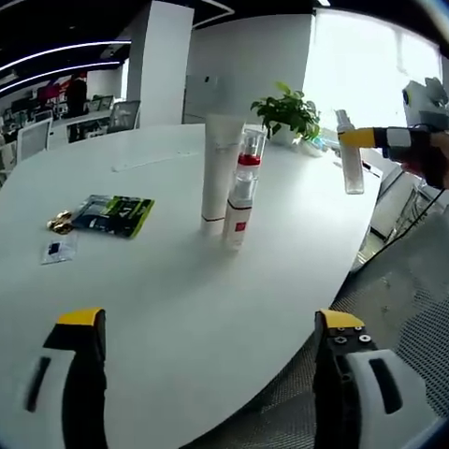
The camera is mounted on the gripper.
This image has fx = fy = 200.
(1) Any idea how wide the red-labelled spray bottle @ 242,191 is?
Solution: About 2.9 cm across.
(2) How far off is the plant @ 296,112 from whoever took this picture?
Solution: The plant @ 296,112 sits about 82.0 cm away.
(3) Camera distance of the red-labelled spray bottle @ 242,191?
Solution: I'd say 23.7 cm.
